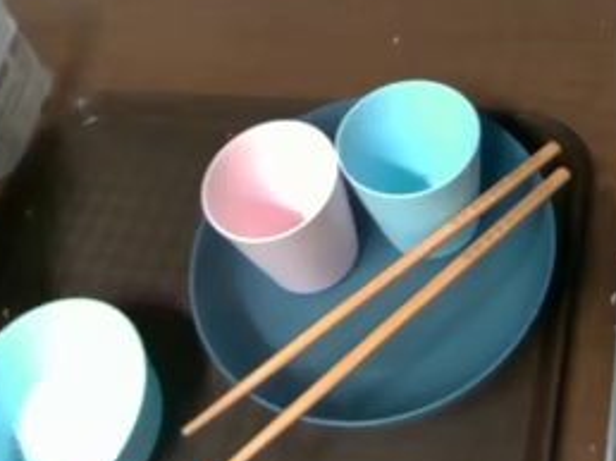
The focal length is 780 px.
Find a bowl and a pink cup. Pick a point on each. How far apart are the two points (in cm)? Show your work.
Bowl: at (68, 376), depth ≈ 45.6 cm
Pink cup: at (275, 192), depth ≈ 45.6 cm
Gap in the image plane ≈ 16.4 cm
Depth gap = 45.6 − 45.6 = 0.0 cm
Total distance = √(gap in the image plane² + depth gap²) = √(16.4² + 0.0²) = 16.4 cm
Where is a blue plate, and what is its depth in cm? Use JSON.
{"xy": [459, 337], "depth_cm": 41.4}
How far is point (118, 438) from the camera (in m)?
0.428
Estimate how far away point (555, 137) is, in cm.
47.8
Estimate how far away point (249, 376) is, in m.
0.379
